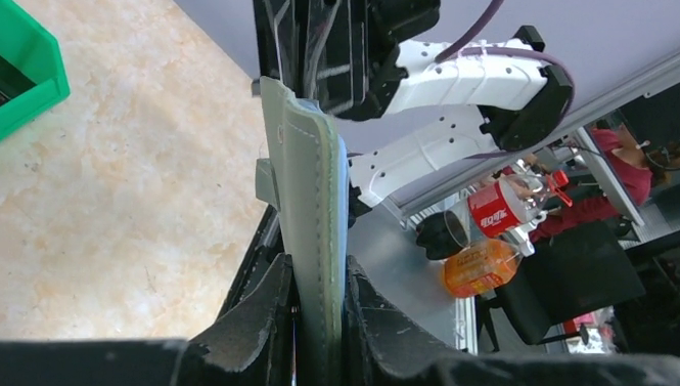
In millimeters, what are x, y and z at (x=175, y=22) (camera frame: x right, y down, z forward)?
(-285, -294, 754)

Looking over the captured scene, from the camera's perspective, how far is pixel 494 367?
0.108ft

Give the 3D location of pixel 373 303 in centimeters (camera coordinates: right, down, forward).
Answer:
(0.7, 2.5, 9.9)

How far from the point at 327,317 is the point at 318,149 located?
39 millimetres

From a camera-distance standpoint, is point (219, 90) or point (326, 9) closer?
point (326, 9)

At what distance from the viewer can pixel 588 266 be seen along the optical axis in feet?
8.922

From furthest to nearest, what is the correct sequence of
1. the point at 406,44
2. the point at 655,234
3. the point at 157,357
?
the point at 655,234 > the point at 406,44 > the point at 157,357

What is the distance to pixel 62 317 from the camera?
1.337 ft

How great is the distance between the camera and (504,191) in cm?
91.7

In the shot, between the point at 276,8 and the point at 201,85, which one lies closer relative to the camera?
the point at 276,8

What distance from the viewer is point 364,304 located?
0.097 meters

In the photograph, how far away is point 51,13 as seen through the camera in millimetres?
565

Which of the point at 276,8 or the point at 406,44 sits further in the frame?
the point at 406,44

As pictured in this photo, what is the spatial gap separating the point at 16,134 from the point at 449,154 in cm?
50.5

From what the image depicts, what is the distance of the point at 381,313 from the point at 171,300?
0.472m

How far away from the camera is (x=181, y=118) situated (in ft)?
2.150

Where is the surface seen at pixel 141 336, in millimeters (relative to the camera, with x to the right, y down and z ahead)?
(-213, 154, 457)

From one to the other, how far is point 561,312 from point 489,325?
423mm

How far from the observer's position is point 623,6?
74.3 cm

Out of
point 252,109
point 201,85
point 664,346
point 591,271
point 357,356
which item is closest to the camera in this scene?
point 357,356

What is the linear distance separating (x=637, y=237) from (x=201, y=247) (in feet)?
15.835

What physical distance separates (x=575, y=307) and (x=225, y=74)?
8.612ft

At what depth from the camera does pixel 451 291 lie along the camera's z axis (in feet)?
3.371
